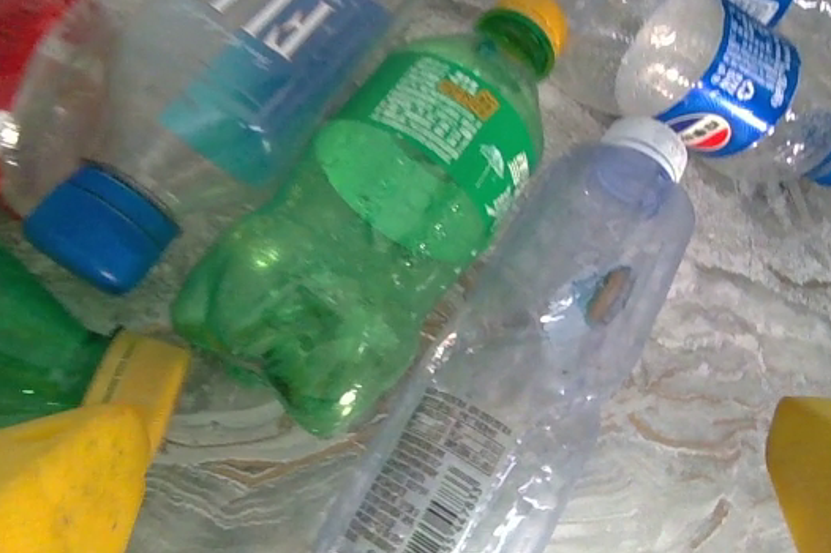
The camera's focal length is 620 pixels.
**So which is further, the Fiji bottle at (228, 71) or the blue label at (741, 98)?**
blue label

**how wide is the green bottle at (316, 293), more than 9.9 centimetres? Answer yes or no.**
no

